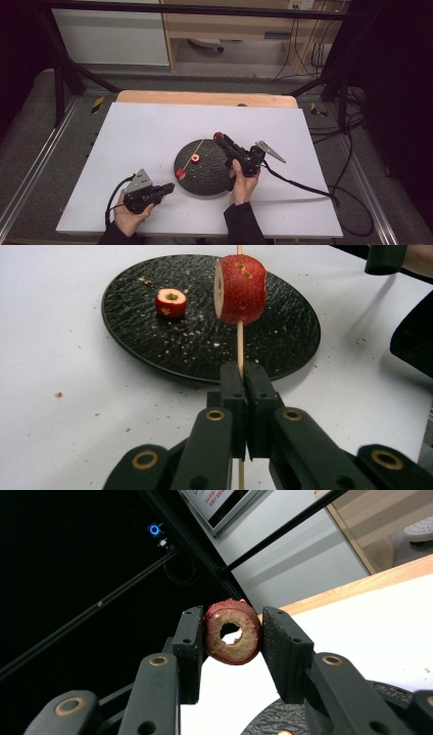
Q1. Quick one: depth of point (235, 385)? I need it in cm. Leave out the unit.
A1. 8.7

Q2. I'd like to know which is nearer the camera: point (104, 330) or point (348, 297).
A2. point (104, 330)

Q3. Hey, which is nearer the camera, point (134, 365) or point (419, 390)?
A3. point (134, 365)

Q4. 10 cm: is point (215, 347) farther than that from the camera?
A4. Yes.

Q5. How far away does point (410, 332) sit from the point where this was shot? I need it in cm. Leave out the unit.
A5. 20.7

